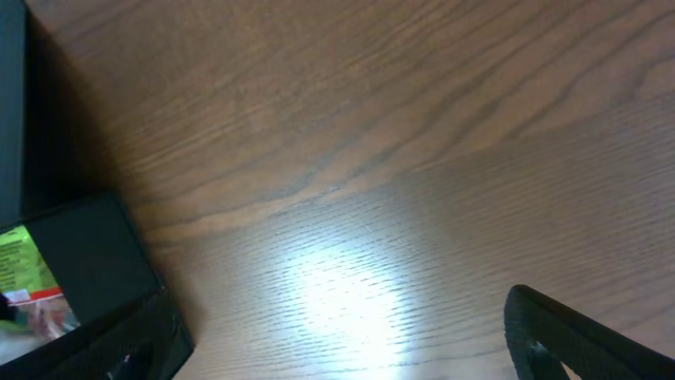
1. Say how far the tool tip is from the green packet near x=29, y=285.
Around 15.5 inches.
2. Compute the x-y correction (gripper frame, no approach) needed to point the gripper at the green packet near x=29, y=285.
12.0 inches left and 6.2 inches down.
